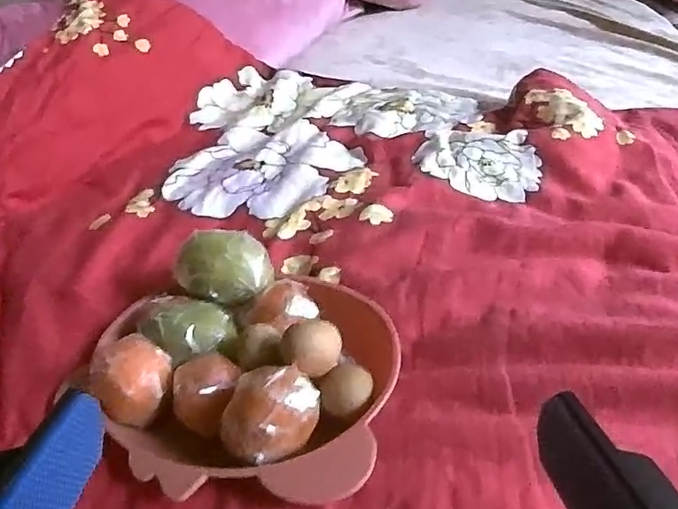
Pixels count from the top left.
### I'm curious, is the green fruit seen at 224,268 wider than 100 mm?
nope

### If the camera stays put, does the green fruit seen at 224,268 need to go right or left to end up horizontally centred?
right

